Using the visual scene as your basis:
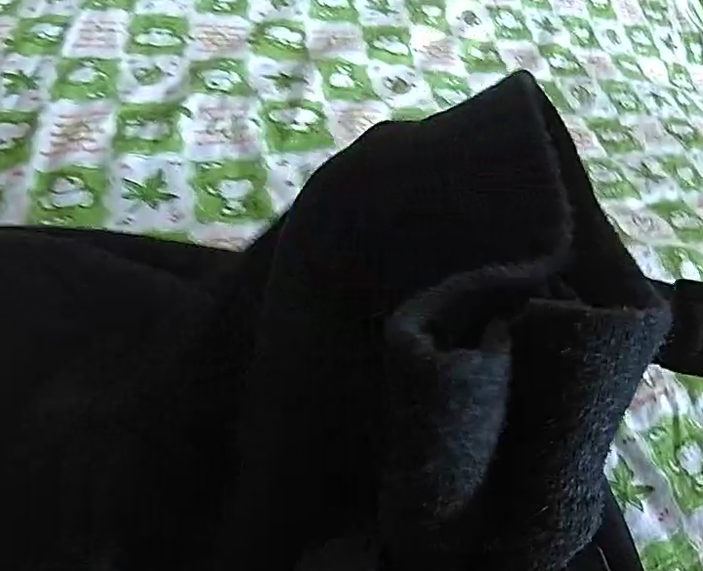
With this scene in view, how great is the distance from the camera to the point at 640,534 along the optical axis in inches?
7.98

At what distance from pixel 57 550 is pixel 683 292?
0.17m

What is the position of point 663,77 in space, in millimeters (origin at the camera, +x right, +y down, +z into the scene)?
(298, -213, 510)

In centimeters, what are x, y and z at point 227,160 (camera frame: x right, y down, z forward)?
(-6.4, -6.3, 29.5)

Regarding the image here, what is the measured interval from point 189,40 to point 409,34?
0.539 feet

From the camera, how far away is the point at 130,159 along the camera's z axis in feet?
0.92

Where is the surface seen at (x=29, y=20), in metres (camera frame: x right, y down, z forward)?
(-0.216, -0.172, 0.325)

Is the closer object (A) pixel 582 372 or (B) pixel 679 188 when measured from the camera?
(A) pixel 582 372

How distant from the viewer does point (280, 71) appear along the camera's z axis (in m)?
0.36

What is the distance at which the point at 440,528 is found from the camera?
0.08m

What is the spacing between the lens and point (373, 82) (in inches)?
15.01

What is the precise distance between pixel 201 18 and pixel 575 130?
0.28 meters

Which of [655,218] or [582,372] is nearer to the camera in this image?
[582,372]

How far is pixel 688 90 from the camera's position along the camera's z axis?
0.52 meters

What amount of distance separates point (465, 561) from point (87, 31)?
0.37m

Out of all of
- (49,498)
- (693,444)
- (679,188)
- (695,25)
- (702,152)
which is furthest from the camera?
(695,25)

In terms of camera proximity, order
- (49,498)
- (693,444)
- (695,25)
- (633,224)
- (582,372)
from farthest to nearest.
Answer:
(695,25), (633,224), (693,444), (49,498), (582,372)

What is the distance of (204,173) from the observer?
286mm

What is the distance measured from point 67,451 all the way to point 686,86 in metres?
0.61

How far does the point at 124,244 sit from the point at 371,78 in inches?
9.64

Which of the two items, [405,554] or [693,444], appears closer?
[405,554]

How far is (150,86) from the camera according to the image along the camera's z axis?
315 mm

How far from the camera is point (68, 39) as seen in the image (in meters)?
0.32
